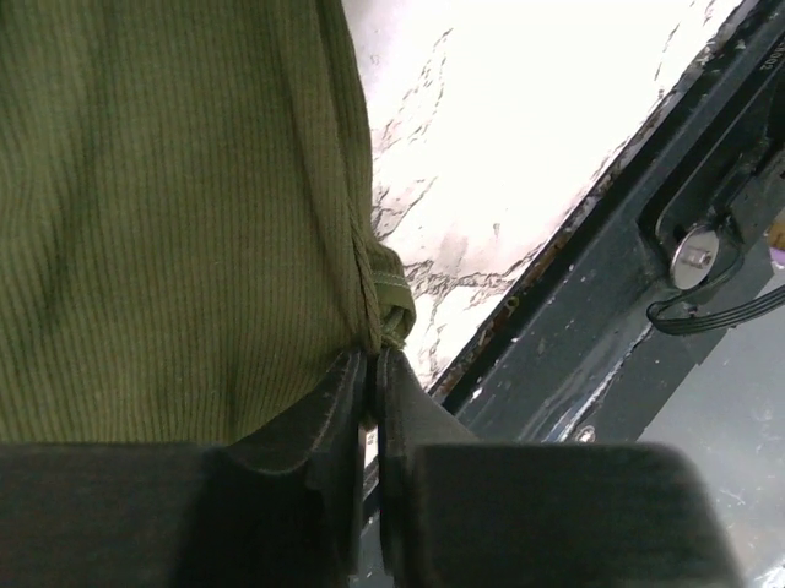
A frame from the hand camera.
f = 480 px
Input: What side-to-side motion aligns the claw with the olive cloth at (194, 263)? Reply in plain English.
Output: Around 1.8in to the left.
